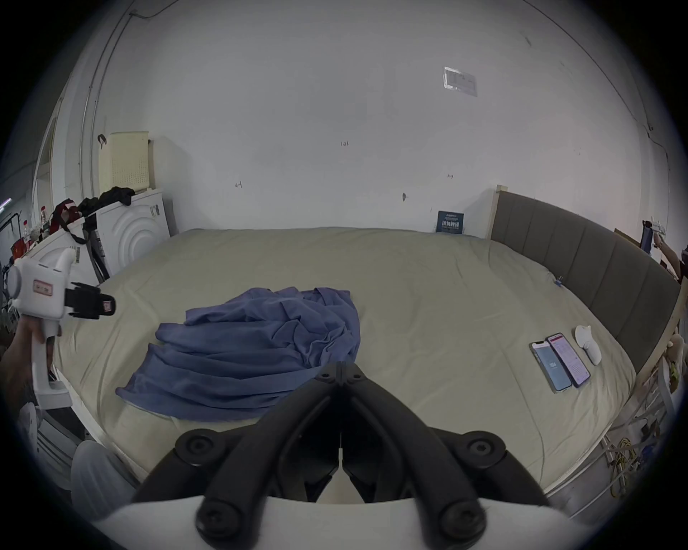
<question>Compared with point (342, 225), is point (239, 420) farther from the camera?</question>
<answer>no</answer>
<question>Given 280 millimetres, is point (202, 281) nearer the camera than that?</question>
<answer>no</answer>
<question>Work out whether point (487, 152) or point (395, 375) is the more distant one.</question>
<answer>point (487, 152)</answer>
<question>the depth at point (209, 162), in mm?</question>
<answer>976 millimetres</answer>
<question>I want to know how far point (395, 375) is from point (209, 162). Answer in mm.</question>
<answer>1458 millimetres</answer>
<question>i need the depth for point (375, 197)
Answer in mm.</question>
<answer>1070 millimetres</answer>
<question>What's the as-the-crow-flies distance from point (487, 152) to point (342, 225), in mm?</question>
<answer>1020 millimetres</answer>
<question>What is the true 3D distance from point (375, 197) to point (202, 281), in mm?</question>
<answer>932 millimetres</answer>
